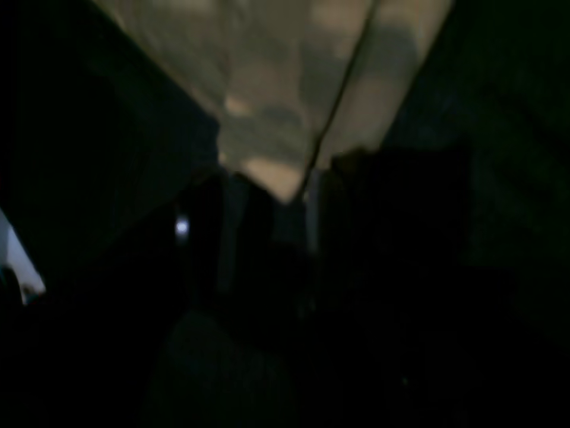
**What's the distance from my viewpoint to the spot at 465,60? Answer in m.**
approximately 0.091 m

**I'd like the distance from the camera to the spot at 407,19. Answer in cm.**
approximately 9.1 cm

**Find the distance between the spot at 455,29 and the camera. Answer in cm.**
approximately 9.1 cm

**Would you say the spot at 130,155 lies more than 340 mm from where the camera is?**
no

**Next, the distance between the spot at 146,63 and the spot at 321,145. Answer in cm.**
approximately 11.7 cm

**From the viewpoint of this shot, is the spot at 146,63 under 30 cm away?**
yes

